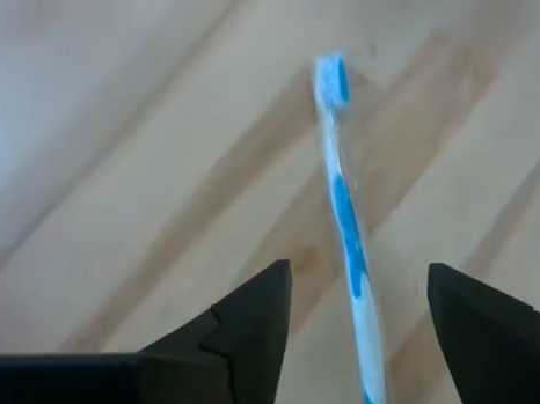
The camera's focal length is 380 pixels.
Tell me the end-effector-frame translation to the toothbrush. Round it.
1 centimetre to the left / 6 centimetres up / 12 centimetres forward
